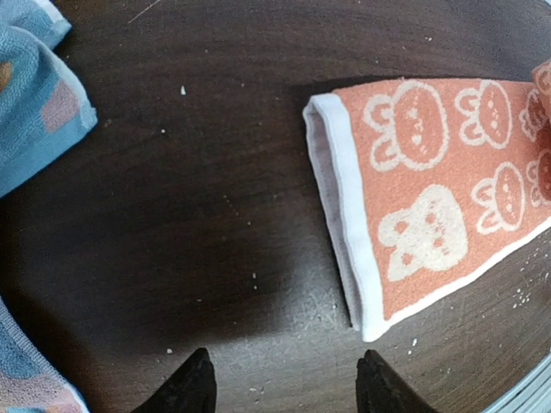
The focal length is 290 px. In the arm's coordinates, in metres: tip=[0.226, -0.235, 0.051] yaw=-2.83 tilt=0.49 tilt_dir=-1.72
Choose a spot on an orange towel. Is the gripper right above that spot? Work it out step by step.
Orange towel: pixel (431, 167)
Spot straight below the gripper: (264, 323)
Error right in the image ≈ 0.091 m
Error up in the image ≈ 0.081 m
Image right, in the arm's axes = (cos(yaw), sin(yaw)) = (cos(-2.83), sin(-2.83)) = (-0.952, -0.307)
Image up, in the arm's axes = (-sin(yaw), cos(yaw)) = (0.307, -0.952)
Move = error right × image right + error up × image up = 0.091 × (-0.952, -0.307) + 0.081 × (0.307, -0.952) = (-0.062, -0.105) m
New position = tip + move = (0.226, -0.235) + (-0.062, -0.105) = (0.164, -0.340) m
Length of the move = √((-0.062)² + (-0.105)²) = 0.122 m
Lined up (within 0.02 m)? 0.122 ≥ 0.02, so no
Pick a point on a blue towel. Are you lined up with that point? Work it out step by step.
Blue towel: pixel (46, 112)
Spot straight below the gripper: (264, 323)
Error right in the image ≈ -0.109 m
Error up in the image ≈ 0.100 m
Image right, in the arm's axes = (cos(yaw), sin(yaw)) = (cos(-2.83), sin(-2.83)) = (-0.952, -0.307)
Image up, in the arm's axes = (-sin(yaw), cos(yaw)) = (0.307, -0.952)
Move = error right × image right + error up × image up = -0.109 × (-0.952, -0.307) + 0.100 × (0.307, -0.952) = (0.134, -0.062) m
New position = tip + move = (0.226, -0.235) + (0.134, -0.062) = (0.360, -0.297) m
Length of the move = √(0.134² + (-0.062)²) = 0.148 m
Lined up (within 0.02 m)? 0.148 ≥ 0.02, so no
